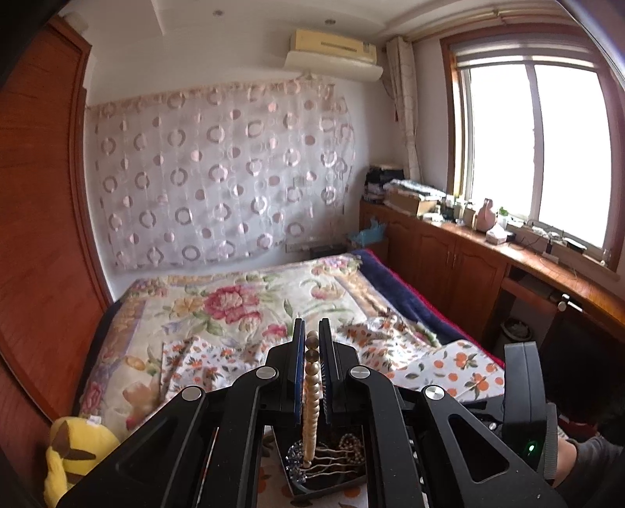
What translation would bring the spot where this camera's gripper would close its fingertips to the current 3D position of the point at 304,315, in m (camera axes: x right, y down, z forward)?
(-0.032, 0.172, 0.872)

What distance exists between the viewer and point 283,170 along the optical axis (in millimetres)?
1896

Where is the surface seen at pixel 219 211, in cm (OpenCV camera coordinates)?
(-76.3, -44.7, 183.9)

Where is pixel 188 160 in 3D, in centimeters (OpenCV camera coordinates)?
(-97.3, -82.7, 158.1)

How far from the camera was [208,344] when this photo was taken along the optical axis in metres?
0.813

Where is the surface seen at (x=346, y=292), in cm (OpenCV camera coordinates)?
(16.9, 12.7, 116.7)

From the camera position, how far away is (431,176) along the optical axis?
72.98 inches

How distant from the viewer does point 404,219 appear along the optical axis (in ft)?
5.756

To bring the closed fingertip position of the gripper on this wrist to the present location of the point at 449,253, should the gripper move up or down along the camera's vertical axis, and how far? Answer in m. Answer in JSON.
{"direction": "up", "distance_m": 0.118}

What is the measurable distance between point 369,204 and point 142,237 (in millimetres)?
2038

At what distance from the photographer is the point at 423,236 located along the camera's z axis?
5.234 feet

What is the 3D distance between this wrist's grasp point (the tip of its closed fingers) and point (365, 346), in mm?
734

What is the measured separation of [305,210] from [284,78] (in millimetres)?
1231

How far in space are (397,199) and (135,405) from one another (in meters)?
2.047

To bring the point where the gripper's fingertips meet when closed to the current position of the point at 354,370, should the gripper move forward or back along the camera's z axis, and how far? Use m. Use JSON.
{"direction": "back", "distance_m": 0.053}

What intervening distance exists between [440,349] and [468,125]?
77.42 inches

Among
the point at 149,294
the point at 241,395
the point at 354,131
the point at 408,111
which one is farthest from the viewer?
the point at 354,131

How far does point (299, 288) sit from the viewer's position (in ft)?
3.931

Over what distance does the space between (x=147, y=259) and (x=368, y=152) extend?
7.347 feet

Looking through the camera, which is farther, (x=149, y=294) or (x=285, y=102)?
(x=285, y=102)

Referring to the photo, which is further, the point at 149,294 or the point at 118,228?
the point at 118,228

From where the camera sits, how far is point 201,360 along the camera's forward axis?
0.717 meters

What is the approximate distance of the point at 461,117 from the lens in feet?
4.702

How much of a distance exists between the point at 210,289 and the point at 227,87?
5.171 ft

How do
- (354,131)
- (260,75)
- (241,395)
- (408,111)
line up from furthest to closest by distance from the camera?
1. (354,131)
2. (408,111)
3. (260,75)
4. (241,395)

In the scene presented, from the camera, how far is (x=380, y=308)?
103.0 centimetres

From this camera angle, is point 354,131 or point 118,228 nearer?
point 118,228
